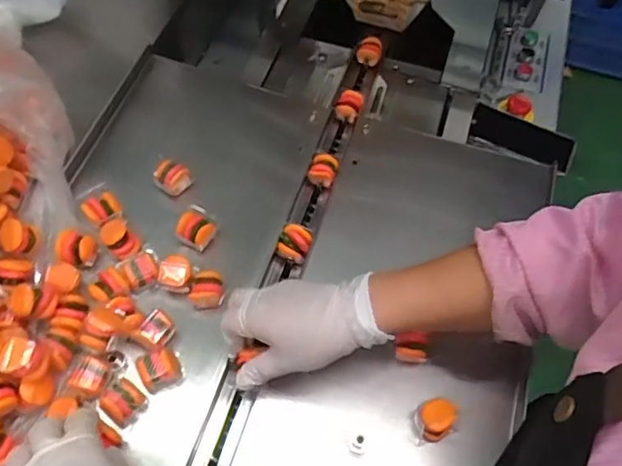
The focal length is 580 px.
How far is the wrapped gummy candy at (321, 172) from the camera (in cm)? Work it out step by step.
Endpoints: (329, 153), (317, 186)
Actual span: about 4.0 cm
Span in the image = sqrt((329 - 317)^2 + (186 - 153)^2) = 35 px
Distance from the camera = focal length * actual span / span in the image = 580 * 4.0 / 35 = 66.3 cm
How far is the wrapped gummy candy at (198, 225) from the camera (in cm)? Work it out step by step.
Endpoints: (180, 216), (213, 239)
Actual span: about 4.1 cm
Span in the image = sqrt((213 - 180)^2 + (239 - 216)^2) = 40 px
Distance from the camera = focal length * actual span / span in the image = 580 * 4.1 / 40 = 59.5 cm
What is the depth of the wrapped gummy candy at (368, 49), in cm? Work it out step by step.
Endpoints: (369, 36), (369, 67)
Actual span: about 4.2 cm
Span in the image = 67 - 36 = 31 px
Distance from the camera = focal length * actual span / span in the image = 580 * 4.2 / 31 = 78.6 cm
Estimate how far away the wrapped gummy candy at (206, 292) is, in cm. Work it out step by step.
Endpoints: (206, 269), (206, 309)
Actual span: about 3.8 cm
Span in the image = 309 - 269 = 40 px
Distance from the camera = focal length * actual span / span in the image = 580 * 3.8 / 40 = 55.1 cm
